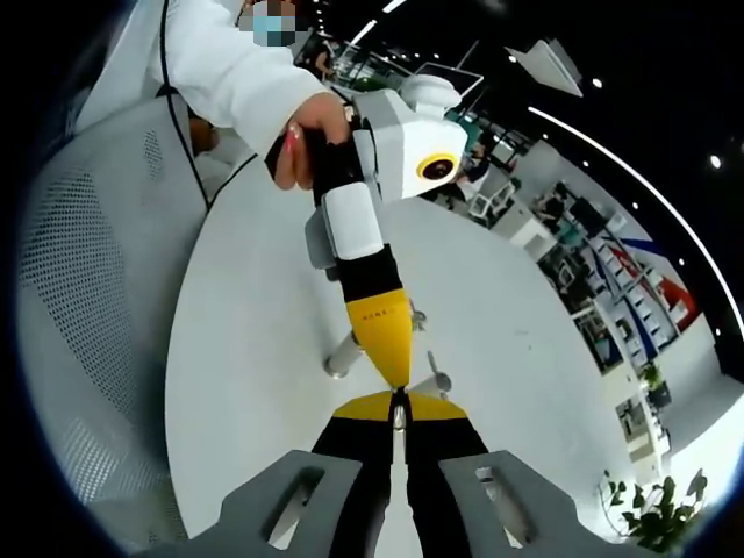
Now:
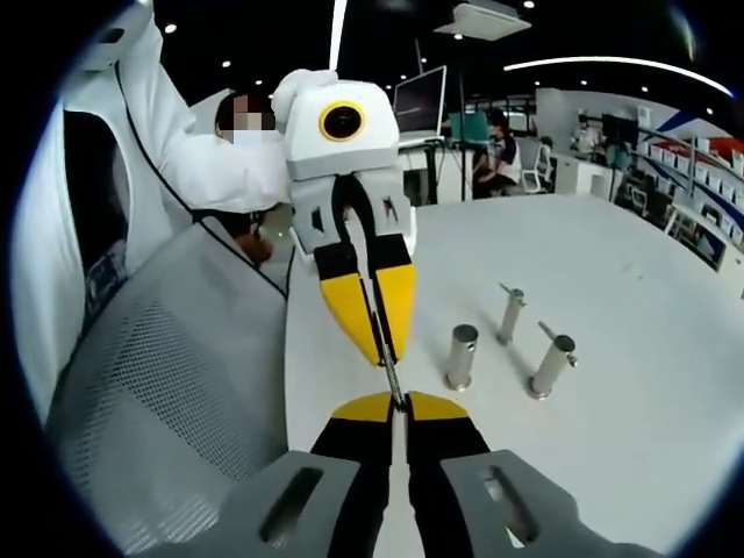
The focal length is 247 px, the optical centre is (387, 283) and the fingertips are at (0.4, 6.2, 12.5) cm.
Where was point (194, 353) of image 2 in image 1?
[103, 243]
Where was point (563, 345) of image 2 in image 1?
[441, 383]
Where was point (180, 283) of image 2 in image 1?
[119, 154]
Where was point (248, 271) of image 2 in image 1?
[186, 163]
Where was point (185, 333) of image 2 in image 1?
[101, 220]
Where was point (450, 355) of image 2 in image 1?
[339, 345]
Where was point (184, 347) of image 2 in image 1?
[94, 237]
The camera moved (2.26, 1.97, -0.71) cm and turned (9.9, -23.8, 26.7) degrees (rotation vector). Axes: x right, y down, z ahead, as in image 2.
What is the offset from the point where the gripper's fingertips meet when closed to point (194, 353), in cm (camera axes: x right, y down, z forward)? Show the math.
Same point in image 1: (103, 243)
Lens distortion: too large to triangulate
Depth ≈ 16.7 cm
Right of the camera ≈ -17.6 cm
Down from the camera ≈ 6.4 cm
Offset = (right, down, depth) - fingertips = (-17.6, 6.4, 16.7) - (0.4, 6.2, 12.5) = (-18.0, 0.2, 4.2) cm
Between the fingers? no
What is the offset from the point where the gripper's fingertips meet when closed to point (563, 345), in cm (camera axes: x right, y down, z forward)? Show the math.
Same point in image 1: (441, 383)
Lens distortion: too large to triangulate
Depth ≈ 14.3 cm
Right of the camera ≈ 12.9 cm
Down from the camera ≈ 4.5 cm
Offset = (right, down, depth) - fingertips = (12.9, 4.5, 14.3) - (0.4, 6.2, 12.5) = (12.5, -1.7, 1.8) cm
Between the fingers? no
